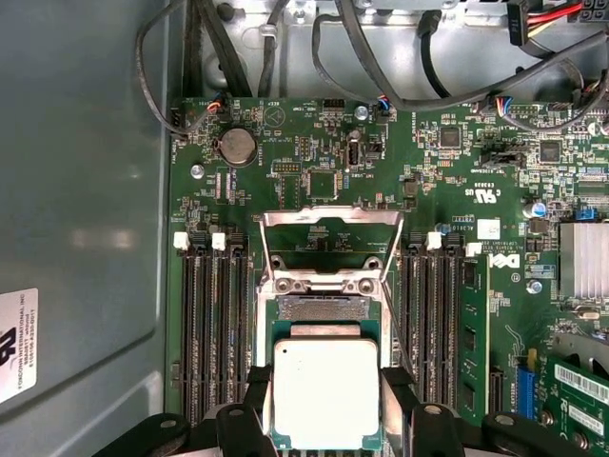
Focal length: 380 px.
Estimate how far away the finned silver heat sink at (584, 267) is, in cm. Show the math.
Real size: about 4.1 cm
Edge pixels: (584, 223), (584, 297)
Size in the image = 297 - 223 = 74 px
Depth = focal length * real size / size in the image = 380 * 4.1 / 74 = 21.1 cm
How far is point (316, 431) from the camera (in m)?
0.145
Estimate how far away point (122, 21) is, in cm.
16.3
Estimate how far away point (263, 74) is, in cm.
23.2
